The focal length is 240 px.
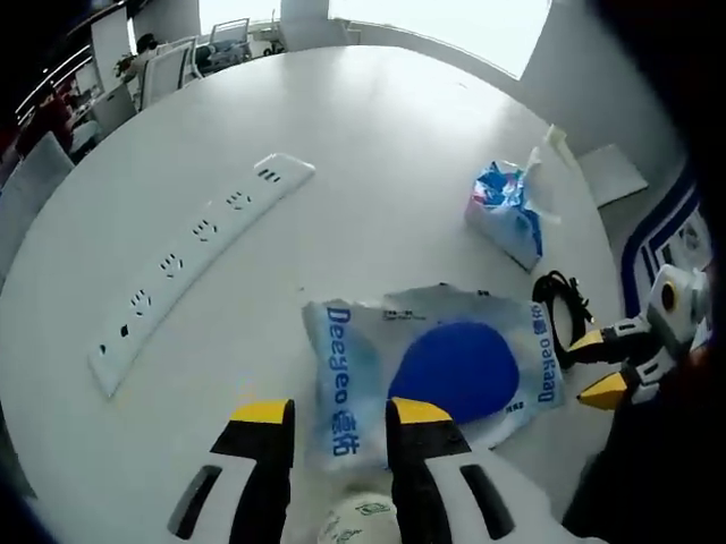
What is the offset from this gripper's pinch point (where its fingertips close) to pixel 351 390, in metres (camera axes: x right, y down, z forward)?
(0.002, 0.007, 0.001)

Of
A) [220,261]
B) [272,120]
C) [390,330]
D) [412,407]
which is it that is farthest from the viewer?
[272,120]

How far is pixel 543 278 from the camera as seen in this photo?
7.57 inches

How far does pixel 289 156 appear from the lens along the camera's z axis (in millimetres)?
225

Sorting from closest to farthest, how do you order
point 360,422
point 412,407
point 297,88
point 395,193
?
point 412,407, point 360,422, point 395,193, point 297,88

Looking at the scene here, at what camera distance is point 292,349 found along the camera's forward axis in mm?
152

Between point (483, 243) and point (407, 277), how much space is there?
0.09 m

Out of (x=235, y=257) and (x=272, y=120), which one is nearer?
(x=235, y=257)

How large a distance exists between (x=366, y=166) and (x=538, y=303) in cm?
21.2

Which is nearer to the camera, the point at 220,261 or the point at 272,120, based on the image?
the point at 220,261

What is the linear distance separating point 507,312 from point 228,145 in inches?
13.77

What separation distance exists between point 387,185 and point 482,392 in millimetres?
197

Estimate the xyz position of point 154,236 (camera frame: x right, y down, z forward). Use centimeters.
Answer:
(-20.1, -5.2, 17.8)

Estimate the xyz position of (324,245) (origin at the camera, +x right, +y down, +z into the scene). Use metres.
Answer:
(-0.022, -0.033, 0.185)

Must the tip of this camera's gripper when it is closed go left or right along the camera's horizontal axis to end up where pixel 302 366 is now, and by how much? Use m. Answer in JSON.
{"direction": "left", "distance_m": 0.030}

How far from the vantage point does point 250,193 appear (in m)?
0.20

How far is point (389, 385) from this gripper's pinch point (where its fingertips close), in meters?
0.03

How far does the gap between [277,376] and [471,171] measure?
295 millimetres

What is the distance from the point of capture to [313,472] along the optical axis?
0.399 ft

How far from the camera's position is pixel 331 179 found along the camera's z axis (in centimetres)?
21.4

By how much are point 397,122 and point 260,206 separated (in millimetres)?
225

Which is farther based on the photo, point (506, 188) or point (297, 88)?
point (297, 88)

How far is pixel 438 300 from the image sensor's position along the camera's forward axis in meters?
0.16

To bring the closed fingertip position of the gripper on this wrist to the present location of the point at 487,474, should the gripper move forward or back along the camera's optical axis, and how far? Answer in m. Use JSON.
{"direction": "back", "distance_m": 0.078}

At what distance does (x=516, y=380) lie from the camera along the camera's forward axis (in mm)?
142

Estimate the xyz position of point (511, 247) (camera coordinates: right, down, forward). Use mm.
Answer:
(157, -40, 199)

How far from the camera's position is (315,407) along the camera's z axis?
13.9cm
